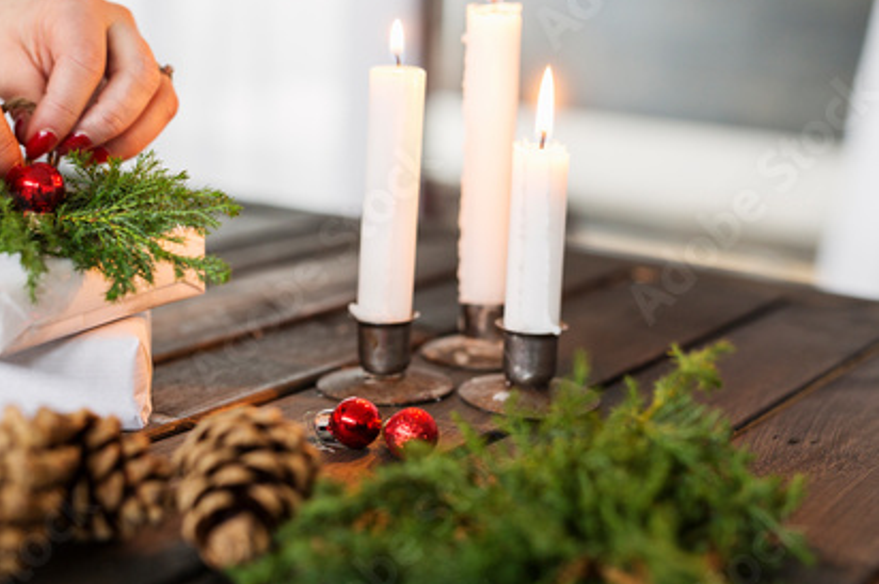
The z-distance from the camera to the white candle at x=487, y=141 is 0.73m.
